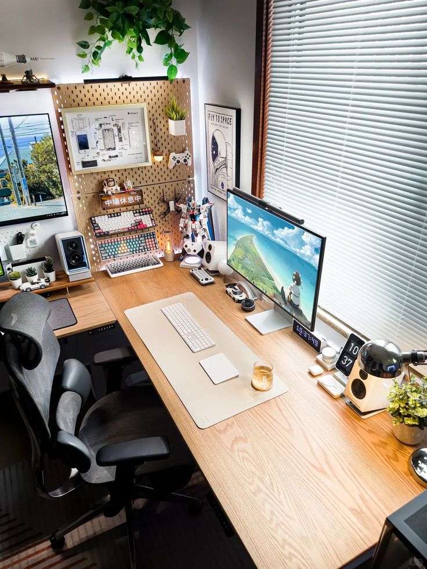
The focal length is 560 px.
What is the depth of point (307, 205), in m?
2.380
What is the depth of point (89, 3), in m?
2.481
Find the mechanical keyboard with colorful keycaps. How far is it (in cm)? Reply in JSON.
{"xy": [127, 245], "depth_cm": 297.3}
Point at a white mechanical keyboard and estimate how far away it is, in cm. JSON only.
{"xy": [133, 265], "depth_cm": 293.0}
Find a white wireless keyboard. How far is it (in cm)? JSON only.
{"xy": [188, 328], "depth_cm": 237.5}
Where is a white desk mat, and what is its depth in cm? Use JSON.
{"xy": [190, 368], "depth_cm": 217.7}
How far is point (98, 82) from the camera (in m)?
2.662
